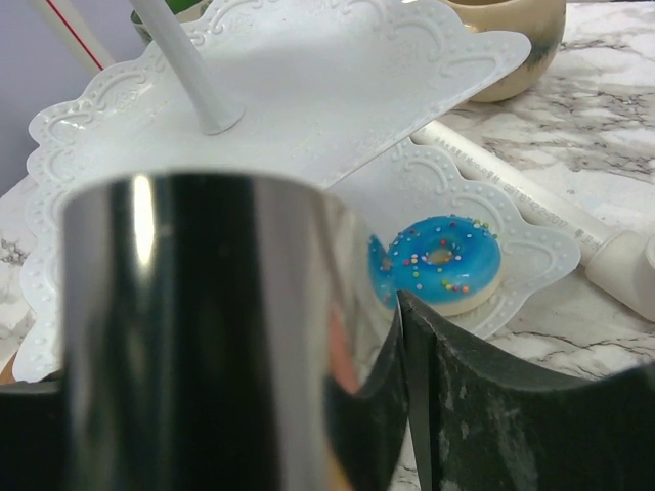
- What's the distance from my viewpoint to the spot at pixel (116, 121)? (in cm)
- 22.3 cm from the camera.
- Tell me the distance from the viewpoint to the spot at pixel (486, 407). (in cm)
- Maybe 6.6 cm.
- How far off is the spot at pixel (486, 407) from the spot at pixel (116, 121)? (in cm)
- That's roughly 23.6 cm.
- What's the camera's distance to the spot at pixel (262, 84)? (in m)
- Roughly 0.190 m from the viewpoint.
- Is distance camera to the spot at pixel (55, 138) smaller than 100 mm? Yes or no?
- No
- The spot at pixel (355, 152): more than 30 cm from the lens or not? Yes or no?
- No
